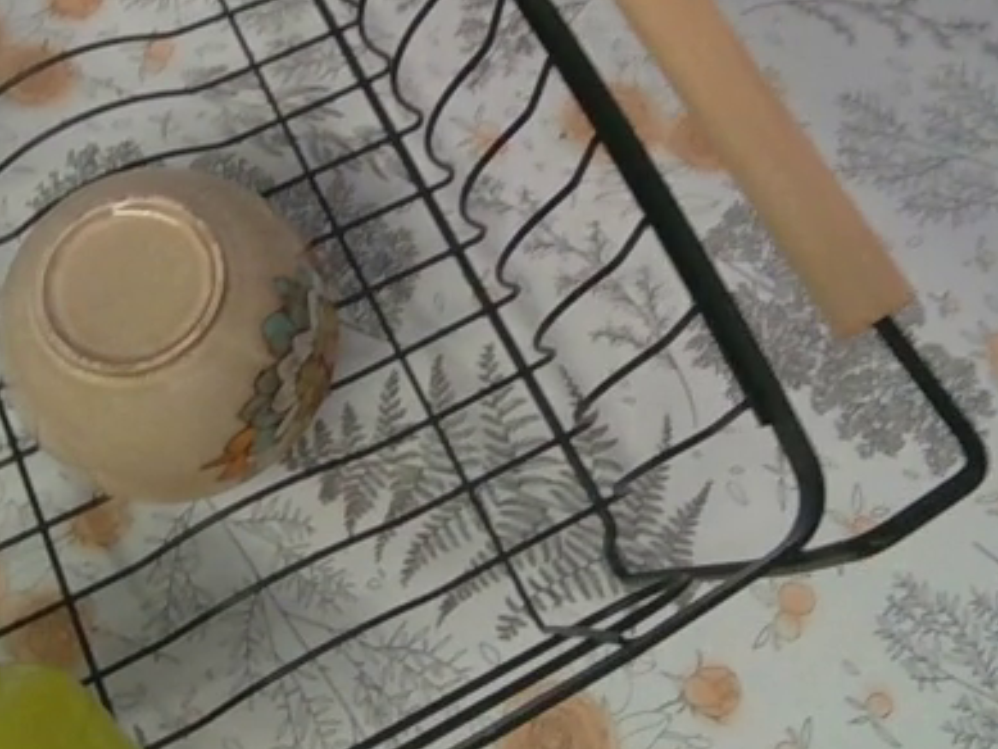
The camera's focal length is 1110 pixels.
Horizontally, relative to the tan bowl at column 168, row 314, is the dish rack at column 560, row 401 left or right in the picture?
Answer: Right
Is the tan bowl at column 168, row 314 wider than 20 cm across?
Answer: No
